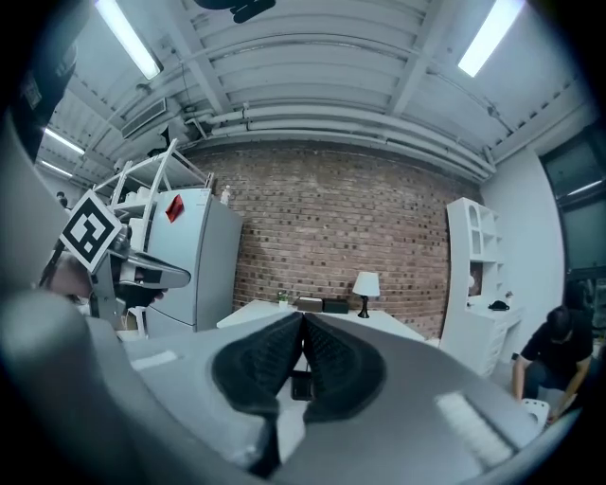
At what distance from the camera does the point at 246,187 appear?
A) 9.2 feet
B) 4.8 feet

B

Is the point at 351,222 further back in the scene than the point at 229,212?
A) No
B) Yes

B

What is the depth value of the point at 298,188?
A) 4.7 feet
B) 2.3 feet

A

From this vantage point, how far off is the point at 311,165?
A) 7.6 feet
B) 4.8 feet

B

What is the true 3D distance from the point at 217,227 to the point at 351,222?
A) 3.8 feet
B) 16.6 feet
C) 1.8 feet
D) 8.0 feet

A

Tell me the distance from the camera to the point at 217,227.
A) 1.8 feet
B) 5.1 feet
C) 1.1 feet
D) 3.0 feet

D

